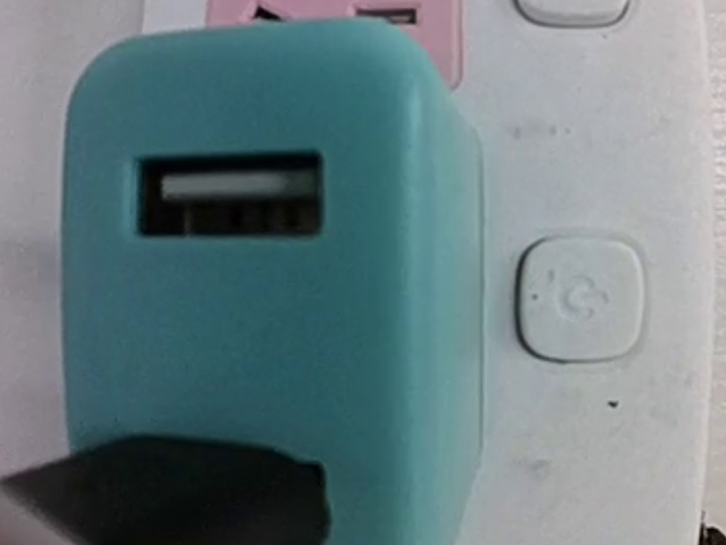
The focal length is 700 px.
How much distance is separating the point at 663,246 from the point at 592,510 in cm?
3.3

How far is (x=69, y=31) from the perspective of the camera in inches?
5.03

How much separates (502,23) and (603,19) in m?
0.01

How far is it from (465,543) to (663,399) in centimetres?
3.0

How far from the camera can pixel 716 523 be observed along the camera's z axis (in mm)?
103

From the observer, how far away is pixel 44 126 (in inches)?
5.11

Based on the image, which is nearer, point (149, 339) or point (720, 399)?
point (149, 339)

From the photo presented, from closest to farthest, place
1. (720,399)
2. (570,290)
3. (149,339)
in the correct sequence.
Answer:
(149,339), (570,290), (720,399)

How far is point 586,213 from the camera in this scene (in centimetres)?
7.9

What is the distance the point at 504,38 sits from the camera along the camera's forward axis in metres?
0.08

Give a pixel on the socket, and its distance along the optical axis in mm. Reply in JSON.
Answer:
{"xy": [599, 108], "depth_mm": 78}

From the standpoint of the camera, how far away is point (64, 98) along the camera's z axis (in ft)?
0.42

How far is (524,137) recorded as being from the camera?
8.0cm

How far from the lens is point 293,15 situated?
0.279 feet

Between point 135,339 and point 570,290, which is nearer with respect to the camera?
point 135,339

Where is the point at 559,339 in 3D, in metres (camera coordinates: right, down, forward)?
(0.023, 0.008, 0.080)

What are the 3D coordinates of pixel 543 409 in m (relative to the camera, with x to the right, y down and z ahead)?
(0.021, 0.016, 0.080)
